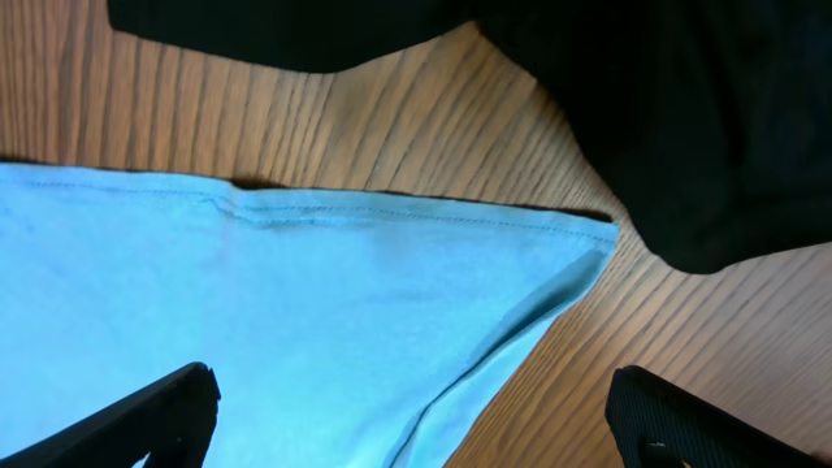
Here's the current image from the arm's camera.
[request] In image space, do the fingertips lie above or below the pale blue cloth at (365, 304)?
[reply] below
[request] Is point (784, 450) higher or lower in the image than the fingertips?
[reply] lower
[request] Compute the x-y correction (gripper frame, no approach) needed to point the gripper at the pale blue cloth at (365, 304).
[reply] left 2.6 cm; down 6.0 cm
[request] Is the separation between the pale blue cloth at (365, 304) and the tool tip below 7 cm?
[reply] no
